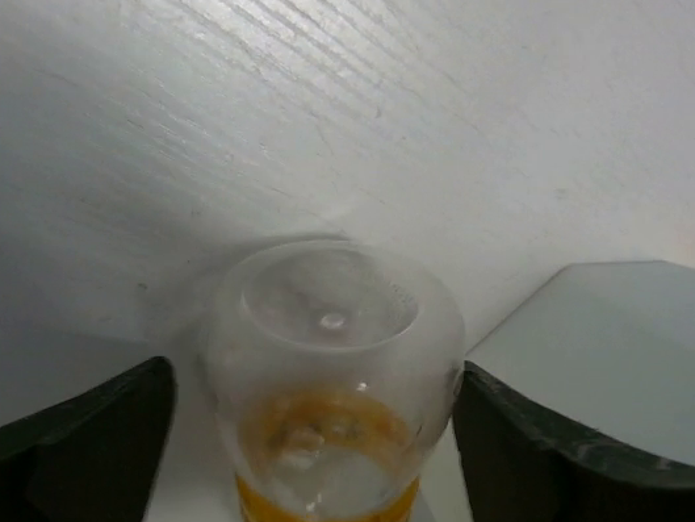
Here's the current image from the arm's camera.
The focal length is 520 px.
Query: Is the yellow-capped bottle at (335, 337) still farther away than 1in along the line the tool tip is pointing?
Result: No
